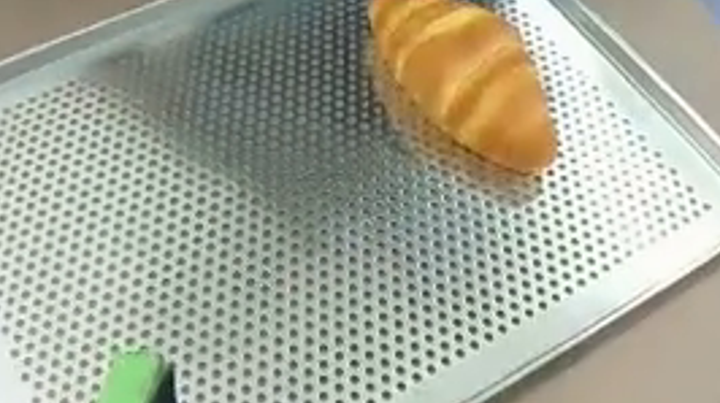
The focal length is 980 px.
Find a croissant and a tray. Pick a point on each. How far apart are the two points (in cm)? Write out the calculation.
Croissant: pixel (464, 77), depth ≈ 50.6 cm
Tray: pixel (128, 244), depth ≈ 47.2 cm
Gap across the image ≈ 18.8 cm
Depth gap = 50.6 − 47.2 = 3.4 cm
Distance = √(gap across the image² + depth gap²) = √(18.8² + 3.4²) = 19.1 cm
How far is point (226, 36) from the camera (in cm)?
56.9
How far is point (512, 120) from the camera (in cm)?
50.0
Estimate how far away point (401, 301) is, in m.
0.464
